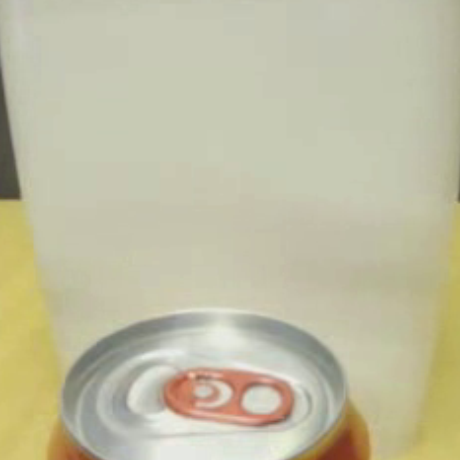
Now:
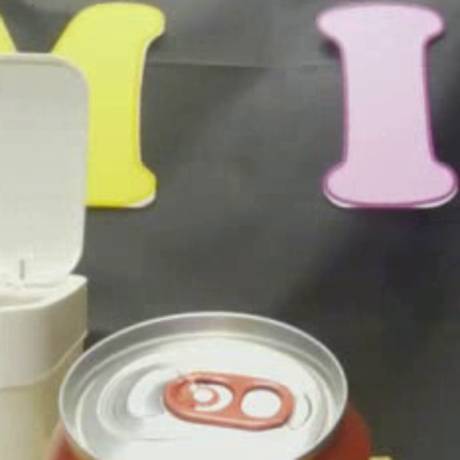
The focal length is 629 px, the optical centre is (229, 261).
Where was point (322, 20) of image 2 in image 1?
out of view
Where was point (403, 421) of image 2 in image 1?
out of view
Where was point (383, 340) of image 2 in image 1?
out of view
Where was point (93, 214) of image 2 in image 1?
out of view
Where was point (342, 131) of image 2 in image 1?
out of view
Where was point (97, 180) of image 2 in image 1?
out of view
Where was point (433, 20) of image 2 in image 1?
out of view
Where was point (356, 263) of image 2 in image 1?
out of view
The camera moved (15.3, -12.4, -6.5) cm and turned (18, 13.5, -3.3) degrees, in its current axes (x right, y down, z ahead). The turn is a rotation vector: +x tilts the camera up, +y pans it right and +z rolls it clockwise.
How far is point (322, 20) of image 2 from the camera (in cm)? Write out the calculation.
In image 1: out of view, so can't triangulate
Depth by eye ≈ 75.7 cm
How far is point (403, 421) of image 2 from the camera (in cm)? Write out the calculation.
In image 1: out of view, so can't triangulate
Depth by eye ≈ 77.6 cm
